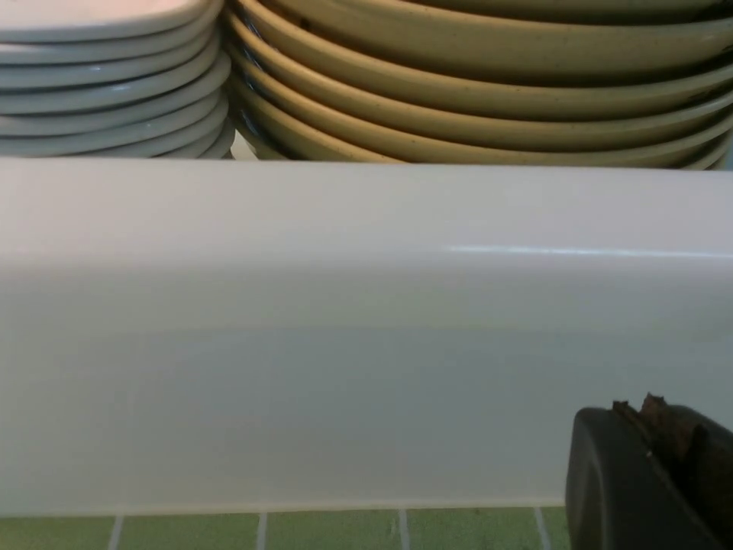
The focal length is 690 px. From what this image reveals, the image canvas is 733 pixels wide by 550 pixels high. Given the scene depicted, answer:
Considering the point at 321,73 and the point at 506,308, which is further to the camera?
the point at 321,73

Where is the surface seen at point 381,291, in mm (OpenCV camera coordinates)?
(3, 3, 138)

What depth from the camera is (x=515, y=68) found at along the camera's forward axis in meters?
0.206

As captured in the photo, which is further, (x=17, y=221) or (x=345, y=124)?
(x=345, y=124)

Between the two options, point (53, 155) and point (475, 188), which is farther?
point (53, 155)

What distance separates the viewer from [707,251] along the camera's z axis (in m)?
0.136

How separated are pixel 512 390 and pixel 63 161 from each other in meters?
0.119

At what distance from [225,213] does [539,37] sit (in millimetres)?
112

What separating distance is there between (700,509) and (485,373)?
8.3 centimetres

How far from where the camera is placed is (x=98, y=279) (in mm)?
133

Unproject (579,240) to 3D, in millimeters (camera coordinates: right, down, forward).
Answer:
(42, -7, 135)

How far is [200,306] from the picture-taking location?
0.141m

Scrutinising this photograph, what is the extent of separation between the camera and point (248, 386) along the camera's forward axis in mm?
167

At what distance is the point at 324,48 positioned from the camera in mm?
213

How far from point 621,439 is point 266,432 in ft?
0.365

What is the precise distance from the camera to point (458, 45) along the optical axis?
201mm

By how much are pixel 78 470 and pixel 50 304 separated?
79mm

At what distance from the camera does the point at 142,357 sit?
15.5cm

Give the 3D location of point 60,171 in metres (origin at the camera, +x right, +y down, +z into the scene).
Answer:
(-0.063, -0.021, 0.144)

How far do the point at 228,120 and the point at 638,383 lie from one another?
0.171 metres

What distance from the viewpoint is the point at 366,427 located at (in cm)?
19.1
